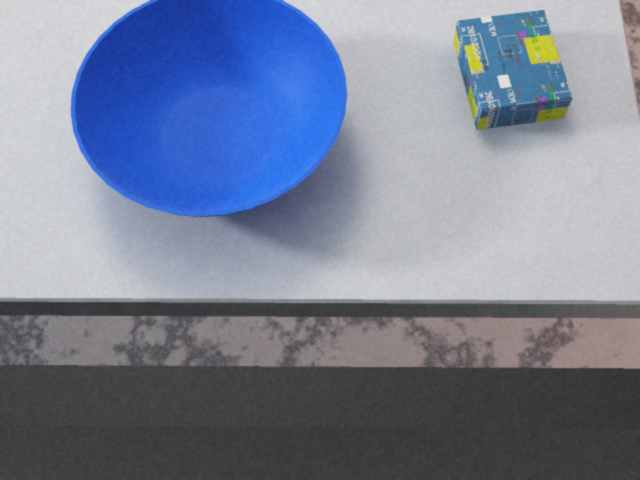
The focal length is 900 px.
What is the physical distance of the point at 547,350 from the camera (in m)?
1.212

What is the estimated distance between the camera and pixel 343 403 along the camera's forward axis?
28.7cm

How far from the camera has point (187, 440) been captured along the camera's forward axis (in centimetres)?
30.1

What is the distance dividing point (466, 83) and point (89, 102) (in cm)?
27.1

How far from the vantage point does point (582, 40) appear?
686 millimetres

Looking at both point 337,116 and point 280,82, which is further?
point 280,82

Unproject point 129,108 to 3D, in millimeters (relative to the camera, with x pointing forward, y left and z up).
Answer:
(645, 137, 94)

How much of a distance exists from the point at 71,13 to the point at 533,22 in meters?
0.355

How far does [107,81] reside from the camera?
63.5 cm

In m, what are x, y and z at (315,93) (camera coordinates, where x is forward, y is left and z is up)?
(0.637, 0.003, 0.104)

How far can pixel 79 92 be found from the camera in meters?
0.610

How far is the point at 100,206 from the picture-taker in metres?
0.629

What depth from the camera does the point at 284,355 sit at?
121.4 cm

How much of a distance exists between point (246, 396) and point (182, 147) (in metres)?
0.382

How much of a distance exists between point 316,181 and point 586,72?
8.75 inches

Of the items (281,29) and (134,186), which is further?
(281,29)

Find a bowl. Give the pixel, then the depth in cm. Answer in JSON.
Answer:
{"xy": [208, 104], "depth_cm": 66.0}

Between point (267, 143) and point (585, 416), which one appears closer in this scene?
point (585, 416)
